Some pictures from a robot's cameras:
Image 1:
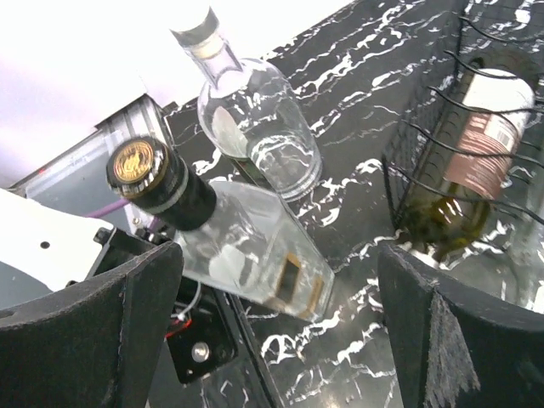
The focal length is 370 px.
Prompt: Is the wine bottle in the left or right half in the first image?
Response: Right.

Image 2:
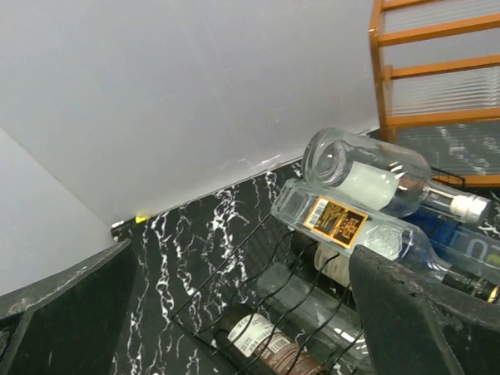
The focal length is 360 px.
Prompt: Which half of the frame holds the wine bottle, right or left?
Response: Right.

